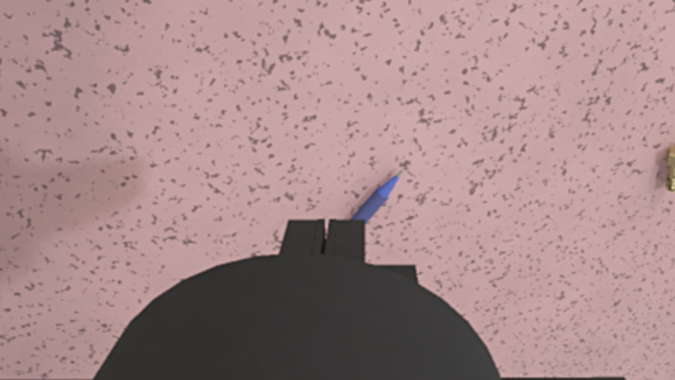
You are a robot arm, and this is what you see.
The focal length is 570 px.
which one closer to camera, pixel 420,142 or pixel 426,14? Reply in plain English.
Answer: Going with pixel 426,14.
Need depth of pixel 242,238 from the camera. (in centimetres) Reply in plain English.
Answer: About 30.0 cm.
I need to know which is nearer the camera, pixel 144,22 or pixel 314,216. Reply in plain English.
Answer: Closer: pixel 144,22
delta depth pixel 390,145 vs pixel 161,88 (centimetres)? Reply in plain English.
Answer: Something like 3.7 cm.
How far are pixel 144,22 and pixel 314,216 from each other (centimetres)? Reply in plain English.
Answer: Approximately 12.5 cm.
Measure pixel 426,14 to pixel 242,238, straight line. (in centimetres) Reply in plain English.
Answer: Close to 14.6 cm.
